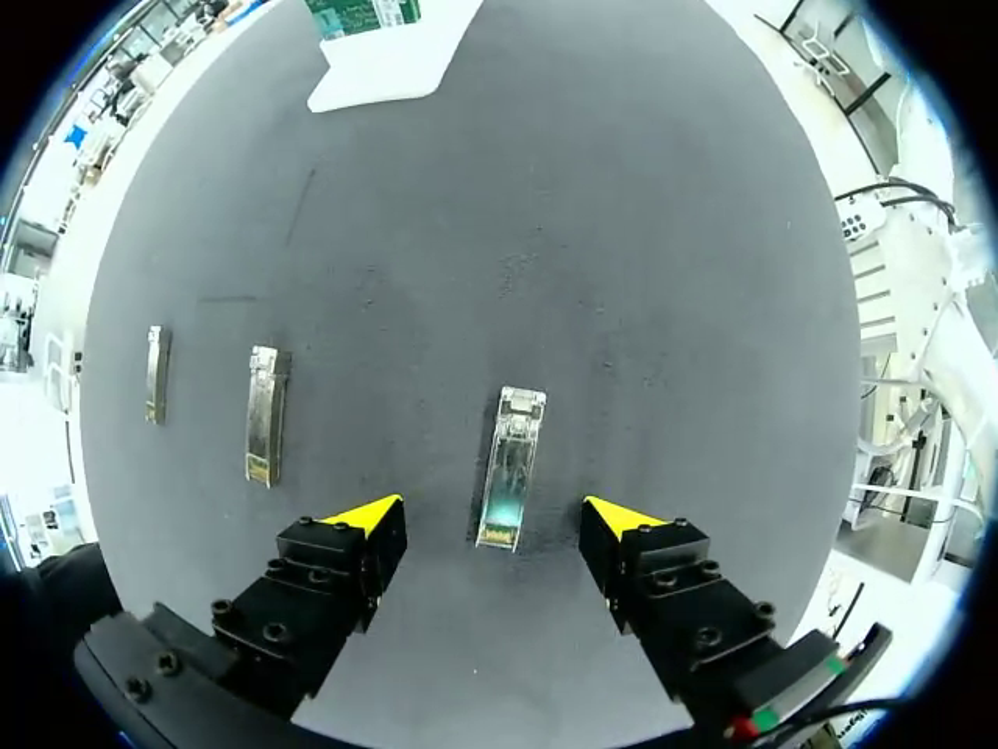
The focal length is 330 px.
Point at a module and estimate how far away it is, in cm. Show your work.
Position in the image: (512, 467)
Edges: (486, 464), (532, 472)
Apparent span = sqrt((532 - 486)^2 + (472 - 464)^2) = 47 px
Actual span ≈ 1.6 cm
Depth = focal length * actual span / apparent span = 330 * 1.6 / 47 = 11.2 cm
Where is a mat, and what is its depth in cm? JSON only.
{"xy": [655, 280], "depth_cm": 11.5}
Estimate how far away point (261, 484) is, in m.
0.111
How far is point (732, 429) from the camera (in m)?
0.111
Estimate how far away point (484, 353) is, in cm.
11.4
